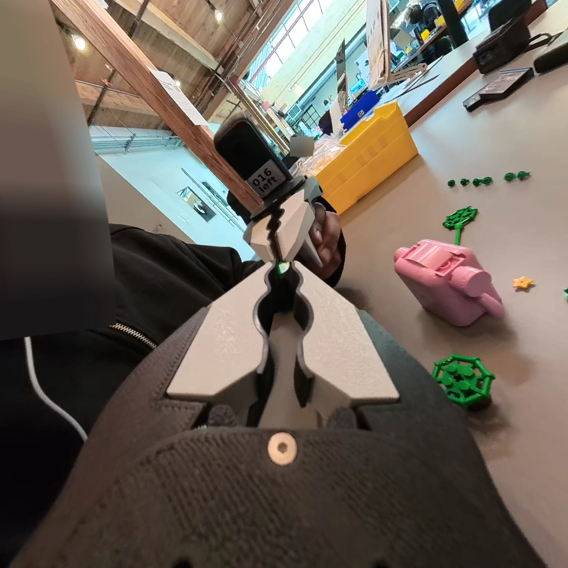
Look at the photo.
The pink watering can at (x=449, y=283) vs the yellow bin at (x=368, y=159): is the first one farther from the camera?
No
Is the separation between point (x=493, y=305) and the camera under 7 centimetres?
No
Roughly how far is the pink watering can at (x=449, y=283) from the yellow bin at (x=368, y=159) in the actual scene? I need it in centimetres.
Approx. 40.4 centimetres
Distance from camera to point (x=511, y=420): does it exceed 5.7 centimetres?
Yes
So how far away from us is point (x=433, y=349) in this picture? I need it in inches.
Approx. 6.7 inches
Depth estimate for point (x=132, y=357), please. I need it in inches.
Approx. 9.8 inches
